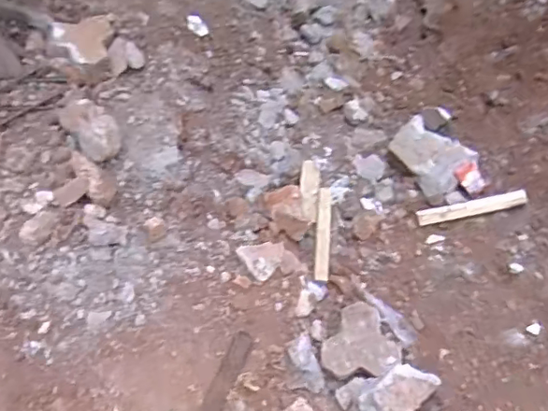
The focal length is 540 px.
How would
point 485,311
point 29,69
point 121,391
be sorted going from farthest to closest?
point 29,69 → point 485,311 → point 121,391

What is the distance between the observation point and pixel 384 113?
66.40 inches

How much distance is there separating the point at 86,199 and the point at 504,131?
1133 mm

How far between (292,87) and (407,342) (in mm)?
871

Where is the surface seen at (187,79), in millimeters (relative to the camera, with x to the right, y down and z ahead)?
(-252, -366, 1584)

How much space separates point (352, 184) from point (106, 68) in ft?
2.533

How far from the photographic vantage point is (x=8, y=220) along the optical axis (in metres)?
1.271

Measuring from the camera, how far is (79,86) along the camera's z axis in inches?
57.76

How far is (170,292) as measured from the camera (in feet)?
4.333

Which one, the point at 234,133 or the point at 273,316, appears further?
the point at 234,133

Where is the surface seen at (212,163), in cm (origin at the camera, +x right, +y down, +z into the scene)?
(-17.2, -11.7, 152.6)

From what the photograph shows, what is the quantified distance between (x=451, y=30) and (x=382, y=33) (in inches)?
9.74

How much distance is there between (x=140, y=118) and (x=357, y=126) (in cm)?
65.2

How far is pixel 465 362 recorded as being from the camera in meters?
1.273

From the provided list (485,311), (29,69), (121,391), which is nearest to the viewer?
(121,391)

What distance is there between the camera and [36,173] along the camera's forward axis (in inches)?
52.88

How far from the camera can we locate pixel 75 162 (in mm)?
1333

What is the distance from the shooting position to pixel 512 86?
1602 mm

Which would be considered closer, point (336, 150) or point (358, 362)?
point (358, 362)

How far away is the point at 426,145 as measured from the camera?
1.510 metres

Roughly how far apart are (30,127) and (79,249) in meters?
0.370

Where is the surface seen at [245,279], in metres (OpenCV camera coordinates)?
(-0.072, 0.189, 1.379)
